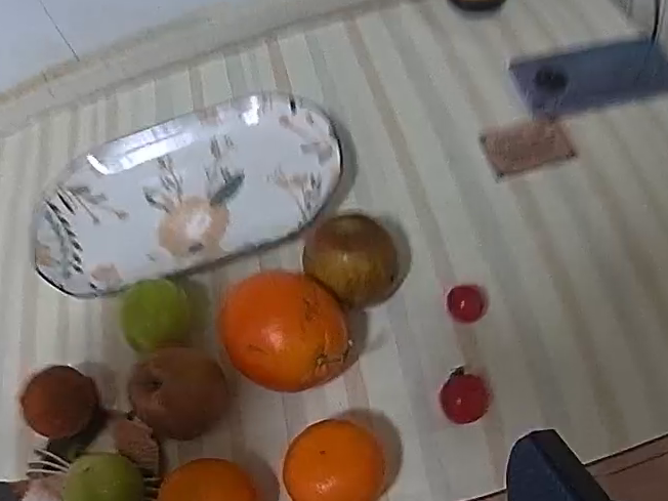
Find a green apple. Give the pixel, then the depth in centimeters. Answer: <157, 314>, 44 cm
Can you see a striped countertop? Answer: yes
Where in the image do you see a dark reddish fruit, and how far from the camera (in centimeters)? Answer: <57, 399>, 43 cm
